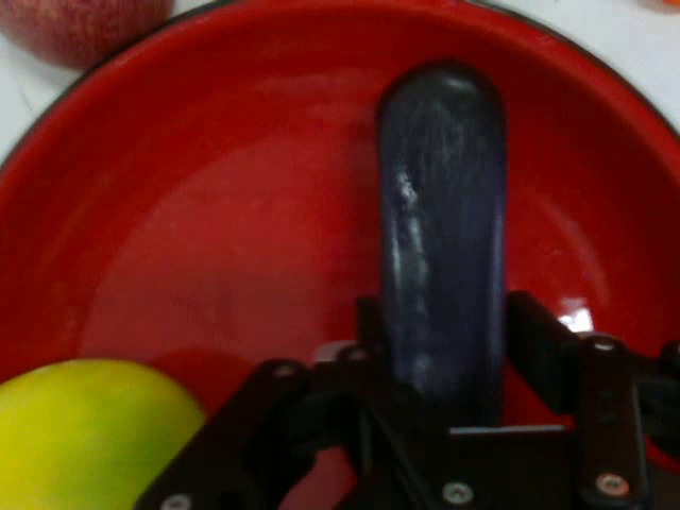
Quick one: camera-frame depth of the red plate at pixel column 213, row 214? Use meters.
0.222 metres.
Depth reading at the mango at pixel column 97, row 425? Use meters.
Looks like 0.182 metres.
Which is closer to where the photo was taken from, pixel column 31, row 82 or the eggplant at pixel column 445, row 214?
The eggplant at pixel column 445, row 214 is nearer the lens.
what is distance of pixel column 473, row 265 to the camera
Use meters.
Pixel column 473, row 265 sits about 0.174 metres away.
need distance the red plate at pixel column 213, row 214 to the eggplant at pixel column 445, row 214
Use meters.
0.088 metres
